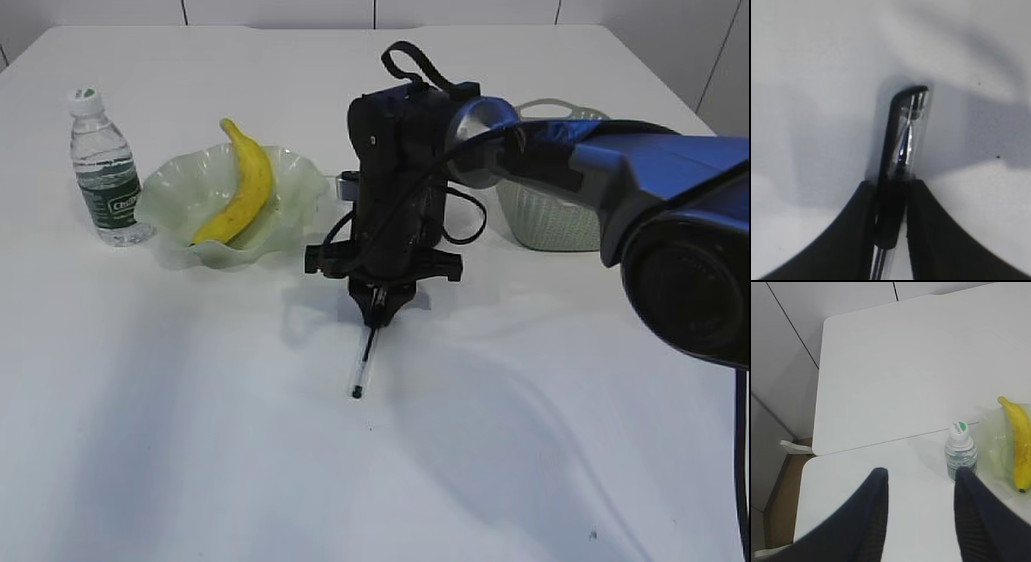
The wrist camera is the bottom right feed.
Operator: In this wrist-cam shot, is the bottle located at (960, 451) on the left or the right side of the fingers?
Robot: right
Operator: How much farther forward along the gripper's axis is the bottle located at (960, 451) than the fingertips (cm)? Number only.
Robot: 34.7
